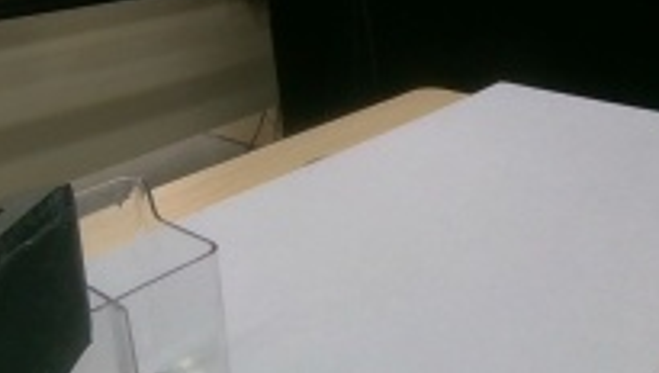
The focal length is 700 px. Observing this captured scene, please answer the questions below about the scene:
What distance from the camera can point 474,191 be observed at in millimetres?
506

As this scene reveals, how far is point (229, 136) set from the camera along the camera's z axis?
227.1 cm

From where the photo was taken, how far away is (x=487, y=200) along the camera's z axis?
490 millimetres

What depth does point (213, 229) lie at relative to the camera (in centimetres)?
46.7

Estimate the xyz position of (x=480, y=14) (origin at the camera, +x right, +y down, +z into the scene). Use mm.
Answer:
(341, -387, 1545)

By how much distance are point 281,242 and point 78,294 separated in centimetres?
36.1

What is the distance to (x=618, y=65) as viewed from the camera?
4.374 feet

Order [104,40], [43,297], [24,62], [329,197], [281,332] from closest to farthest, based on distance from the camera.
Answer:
[43,297] < [281,332] < [329,197] < [24,62] < [104,40]

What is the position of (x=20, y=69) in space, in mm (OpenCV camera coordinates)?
(-667, -255, 1524)

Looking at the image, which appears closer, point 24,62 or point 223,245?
point 223,245

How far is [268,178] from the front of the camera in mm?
596

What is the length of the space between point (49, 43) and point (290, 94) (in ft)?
1.792

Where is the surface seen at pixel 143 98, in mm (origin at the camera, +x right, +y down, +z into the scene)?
(-474, -227, 1792)

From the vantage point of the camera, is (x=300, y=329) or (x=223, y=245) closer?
(x=300, y=329)

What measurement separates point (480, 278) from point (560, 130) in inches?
10.32

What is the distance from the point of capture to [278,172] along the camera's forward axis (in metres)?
0.604

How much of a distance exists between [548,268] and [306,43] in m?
1.249

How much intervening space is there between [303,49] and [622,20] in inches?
26.81

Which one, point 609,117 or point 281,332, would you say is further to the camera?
point 609,117

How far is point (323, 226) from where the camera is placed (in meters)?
0.468

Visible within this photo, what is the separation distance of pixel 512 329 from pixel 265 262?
6.01 inches

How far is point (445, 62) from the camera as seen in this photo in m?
1.664

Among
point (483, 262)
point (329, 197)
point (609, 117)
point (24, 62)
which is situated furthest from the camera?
point (24, 62)
